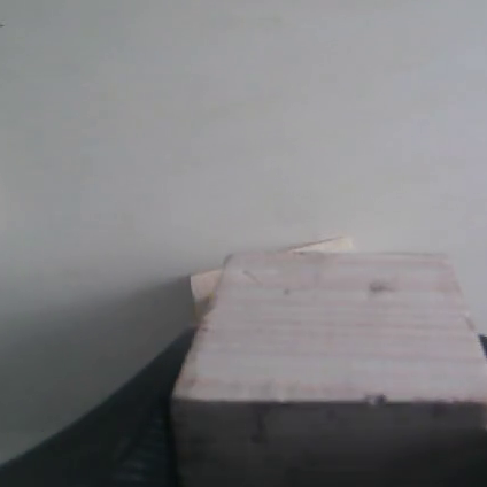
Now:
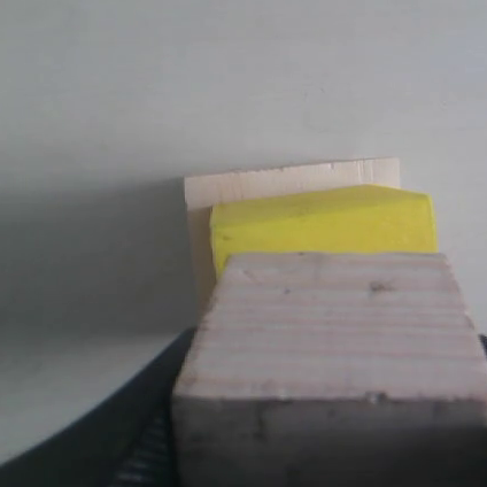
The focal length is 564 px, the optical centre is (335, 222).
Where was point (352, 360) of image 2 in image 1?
moved
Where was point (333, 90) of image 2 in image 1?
[296, 188]
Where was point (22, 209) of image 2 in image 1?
[58, 324]
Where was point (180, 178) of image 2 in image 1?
[186, 276]
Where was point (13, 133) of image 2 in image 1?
[46, 264]
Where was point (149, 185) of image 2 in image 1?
[159, 288]
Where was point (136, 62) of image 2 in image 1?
[137, 193]
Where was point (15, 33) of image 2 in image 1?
[41, 187]
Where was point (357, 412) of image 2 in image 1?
moved
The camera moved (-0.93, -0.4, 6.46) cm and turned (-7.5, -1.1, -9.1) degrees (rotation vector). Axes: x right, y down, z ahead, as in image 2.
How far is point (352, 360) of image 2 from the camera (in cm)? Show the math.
Match in image 1: it moved, so can't triangulate
Depth ≈ 8.6 cm
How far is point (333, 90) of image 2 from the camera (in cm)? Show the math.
Match in image 1: (296, 188)
Lens distortion: small
Without the rotation = (296, 188) rotated by (7.5, 1.1, 9.1) degrees = (318, 108)
Parallax in y = 108 - 90 = 18 px
Pixels from centre = 108 - 222 = -114 px
Depth = (focal length * move down - pixels from centre * move ahead) / parallax = (564 * (-0.4) - (-114) * 6.46) / 18 = (-225.6 - (-736.44)) / 18 = 510.84 / 18 = 28.4 cm
